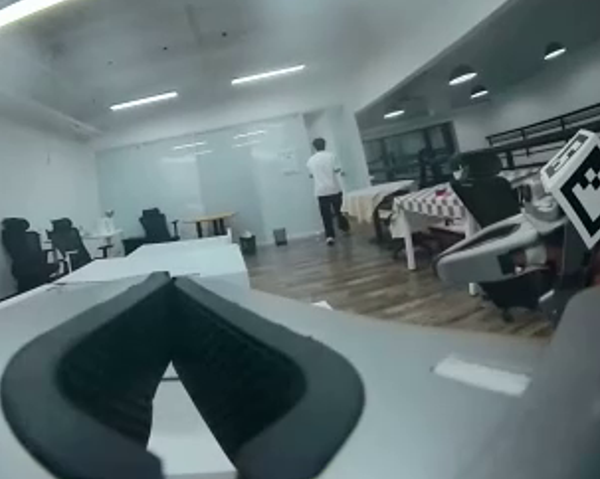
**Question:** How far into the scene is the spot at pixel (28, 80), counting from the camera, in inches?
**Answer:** 116.5 in from the camera.

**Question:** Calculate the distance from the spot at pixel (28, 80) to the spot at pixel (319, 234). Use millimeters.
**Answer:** Roughly 6198 mm in a straight line.

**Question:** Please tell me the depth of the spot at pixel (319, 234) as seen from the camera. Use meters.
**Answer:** That's 6.377 m.

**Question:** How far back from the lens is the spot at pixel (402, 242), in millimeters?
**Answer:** The depth is 4377 mm.

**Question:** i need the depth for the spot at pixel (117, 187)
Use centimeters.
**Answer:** 553.2 cm.

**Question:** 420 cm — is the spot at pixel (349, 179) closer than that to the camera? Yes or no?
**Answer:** No.

